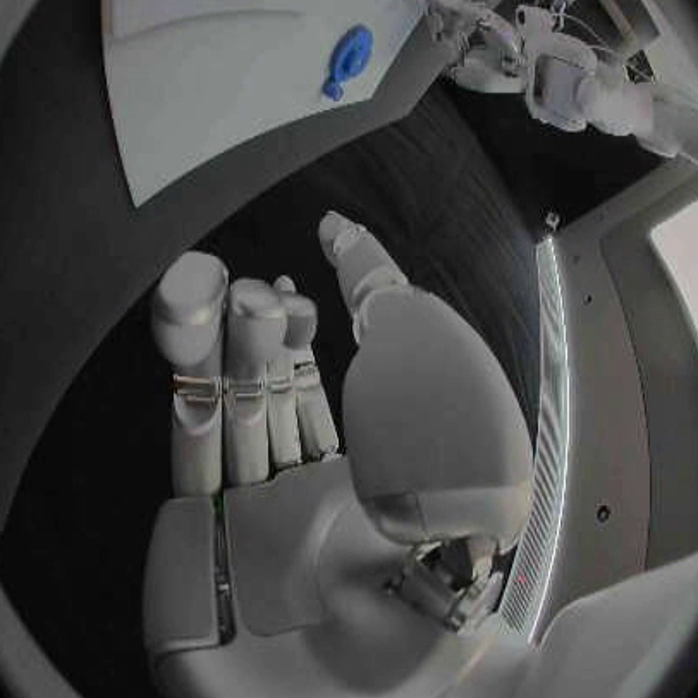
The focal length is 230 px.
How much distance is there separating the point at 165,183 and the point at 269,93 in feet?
0.370

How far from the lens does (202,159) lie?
0.149 meters

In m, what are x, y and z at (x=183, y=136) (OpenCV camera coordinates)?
(-0.124, -0.125, 0.115)

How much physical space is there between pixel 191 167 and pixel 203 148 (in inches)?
0.67

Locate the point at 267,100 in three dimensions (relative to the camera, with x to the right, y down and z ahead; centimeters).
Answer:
(-7.6, -18.5, 15.7)

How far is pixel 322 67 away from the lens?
0.171 m

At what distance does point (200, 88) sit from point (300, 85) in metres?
0.118

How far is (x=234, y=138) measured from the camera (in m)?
0.164

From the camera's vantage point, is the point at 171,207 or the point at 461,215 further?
the point at 461,215

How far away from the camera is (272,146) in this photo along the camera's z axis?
24.2 cm

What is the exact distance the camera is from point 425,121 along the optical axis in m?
1.367

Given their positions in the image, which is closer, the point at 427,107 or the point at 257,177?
the point at 257,177

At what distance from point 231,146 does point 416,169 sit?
1.321 meters

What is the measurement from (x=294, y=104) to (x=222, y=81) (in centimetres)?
11.0

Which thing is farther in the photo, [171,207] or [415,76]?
[415,76]

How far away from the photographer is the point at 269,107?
167 mm

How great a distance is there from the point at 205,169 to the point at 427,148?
1605mm

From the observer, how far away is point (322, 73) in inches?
7.04

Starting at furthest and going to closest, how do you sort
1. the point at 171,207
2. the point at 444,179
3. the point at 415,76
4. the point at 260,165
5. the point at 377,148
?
the point at 444,179, the point at 377,148, the point at 415,76, the point at 260,165, the point at 171,207

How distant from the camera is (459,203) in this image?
1.337 m

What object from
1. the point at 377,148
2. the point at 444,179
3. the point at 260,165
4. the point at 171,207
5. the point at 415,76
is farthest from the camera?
the point at 444,179

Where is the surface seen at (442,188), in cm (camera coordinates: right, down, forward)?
(60.8, -80.9, 126.4)

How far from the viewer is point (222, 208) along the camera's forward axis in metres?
0.247
